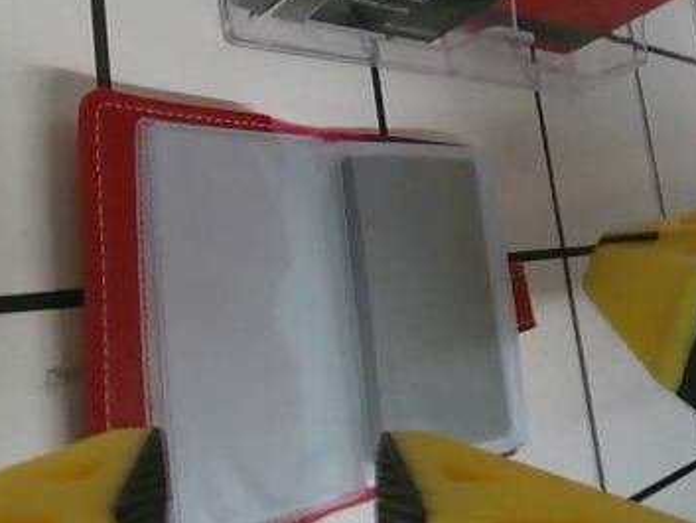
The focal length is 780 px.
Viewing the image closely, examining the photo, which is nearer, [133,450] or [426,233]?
[133,450]

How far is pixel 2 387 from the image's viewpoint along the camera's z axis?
0.505ft

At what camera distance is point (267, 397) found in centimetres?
19.0

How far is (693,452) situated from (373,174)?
0.780ft

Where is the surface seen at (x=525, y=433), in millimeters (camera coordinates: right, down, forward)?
(55, 53, 258)

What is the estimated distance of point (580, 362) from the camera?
1.044 feet

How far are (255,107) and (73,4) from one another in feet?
0.188

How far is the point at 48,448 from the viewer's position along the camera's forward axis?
160 mm

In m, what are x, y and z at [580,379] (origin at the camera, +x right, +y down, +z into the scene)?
(0.088, 0.044, 0.316)

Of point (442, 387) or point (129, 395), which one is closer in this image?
point (129, 395)

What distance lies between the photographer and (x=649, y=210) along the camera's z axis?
38.4 centimetres

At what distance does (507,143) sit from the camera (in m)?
0.302

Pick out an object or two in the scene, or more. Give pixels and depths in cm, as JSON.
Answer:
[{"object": "grey card", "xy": [422, 297], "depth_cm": 23.1}]

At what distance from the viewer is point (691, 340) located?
20.0 centimetres

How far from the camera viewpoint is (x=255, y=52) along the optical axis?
213mm

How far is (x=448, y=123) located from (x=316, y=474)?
0.134 metres

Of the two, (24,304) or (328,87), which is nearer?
(24,304)

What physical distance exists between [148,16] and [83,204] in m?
0.057
